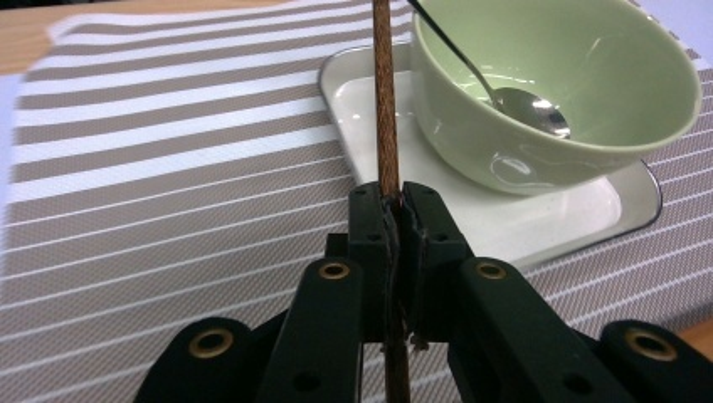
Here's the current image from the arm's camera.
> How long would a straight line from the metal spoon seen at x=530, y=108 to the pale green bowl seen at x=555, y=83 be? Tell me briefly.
Straight line: 0.024 m.
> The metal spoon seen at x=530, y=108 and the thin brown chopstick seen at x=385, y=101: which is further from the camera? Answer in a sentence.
The metal spoon is the farther one.
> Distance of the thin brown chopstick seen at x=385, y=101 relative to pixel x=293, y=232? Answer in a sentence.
They're about 0.076 m apart.
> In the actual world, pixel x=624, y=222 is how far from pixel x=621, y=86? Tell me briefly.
roughly 0.069 m
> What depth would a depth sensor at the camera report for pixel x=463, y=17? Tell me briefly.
About 0.190 m.
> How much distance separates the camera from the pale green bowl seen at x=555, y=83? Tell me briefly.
Roughly 0.206 m.
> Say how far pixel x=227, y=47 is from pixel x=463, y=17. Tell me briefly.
roughly 0.144 m
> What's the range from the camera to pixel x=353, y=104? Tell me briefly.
Somewhere near 0.214 m.
